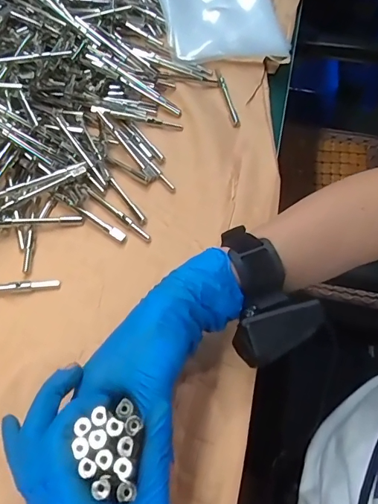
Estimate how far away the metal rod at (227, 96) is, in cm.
56.1
